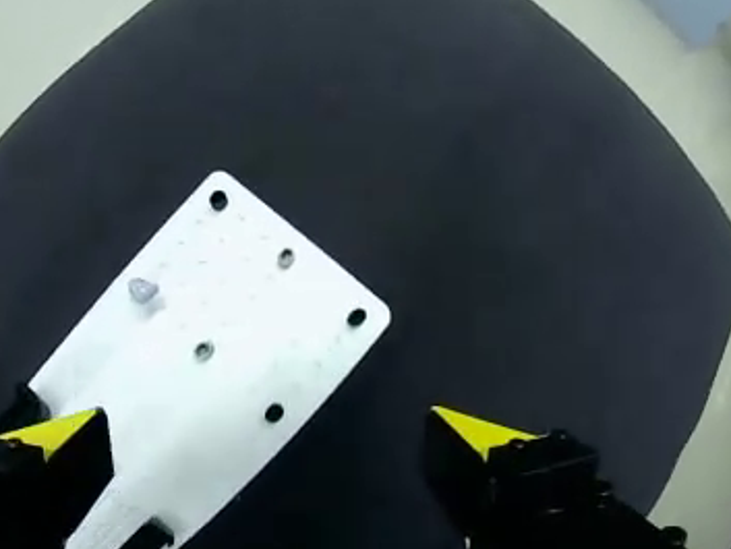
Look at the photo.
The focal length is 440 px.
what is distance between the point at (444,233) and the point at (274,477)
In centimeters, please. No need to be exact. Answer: Approximately 21 centimeters.
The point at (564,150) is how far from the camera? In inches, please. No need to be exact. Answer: Approximately 14 inches.
